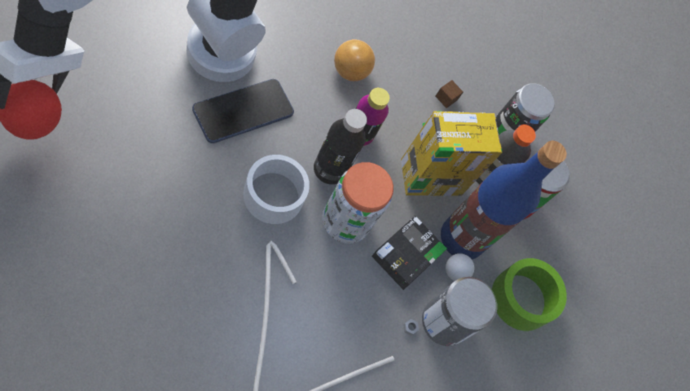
dist the bottle at pixel (374,112) to the jar at pixel (526,108)?
Just about 0.241 m.
How far back from the lens is the bottle at pixel (374,112)?
I'd say 1.141 m.
Measure the spot at (511,305) to the box at pixel (450,153), straight line.
Estimated: 0.242 m.
In this picture, how far from the camera is the spot at (397,168)?
The depth is 1.222 m.
Camera-to-jar at pixel (526,108) range?
I'd estimate 1.183 m.
What's the spatial distance between the spot at (595,26) and the spot at (397,168)?
About 0.530 m, straight-line.
How far does the camera sit from the box at pixel (450,153)?
1.077 m or so.
How far off is the spot at (511,305) from whoever took this picture?
Estimated at 1.119 m.
